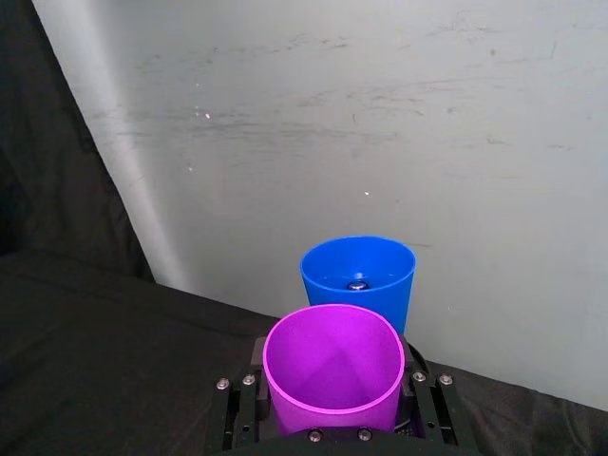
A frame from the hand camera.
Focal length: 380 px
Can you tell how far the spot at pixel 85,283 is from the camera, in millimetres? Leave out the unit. 572
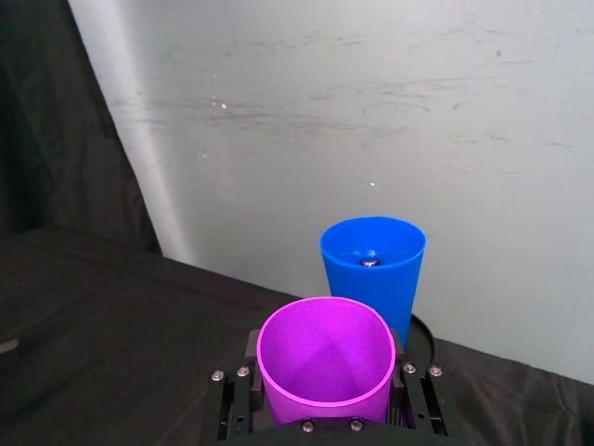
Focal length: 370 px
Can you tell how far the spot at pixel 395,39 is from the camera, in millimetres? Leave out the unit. 549
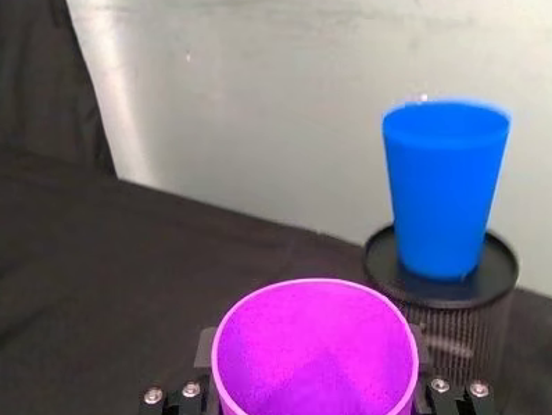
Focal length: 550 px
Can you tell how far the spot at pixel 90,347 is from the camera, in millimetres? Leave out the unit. 415
